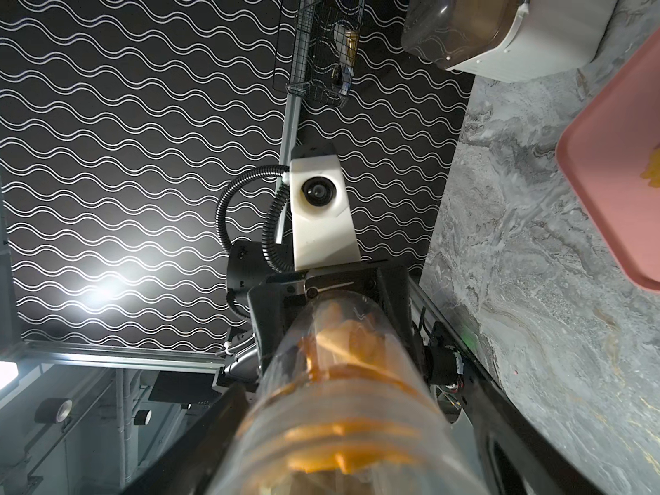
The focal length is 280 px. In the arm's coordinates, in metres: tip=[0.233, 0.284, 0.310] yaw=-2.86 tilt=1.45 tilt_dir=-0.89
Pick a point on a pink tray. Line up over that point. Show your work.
Pink tray: at (630, 117)
Where the gripper would land: right of the image
Offset right in the image: about 0.039 m (measured in the arm's xy plane; from this camera angle, the point appears left of the landing spot)
Offset up in the image: about 0.266 m
Image right, in the arm's axes = (cos(yaw), sin(yaw)) = (cos(-2.86), sin(-2.86)) = (-0.961, -0.278)
Image up, in the arm's axes = (-sin(yaw), cos(yaw)) = (0.278, -0.961)
Move = offset right * image right + offset up * image up = 0.039 * (-0.961, -0.278) + 0.266 * (0.278, -0.961) = (0.036, -0.266) m
Goal = tip + move = (0.233, 0.284) + (0.036, -0.266) = (0.269, 0.018) m
Distance to move = sqrt(0.036^2 + (-0.266)^2) = 0.268 m
Lined up already (within 0.02 m)? 0.268 >= 0.02, so no
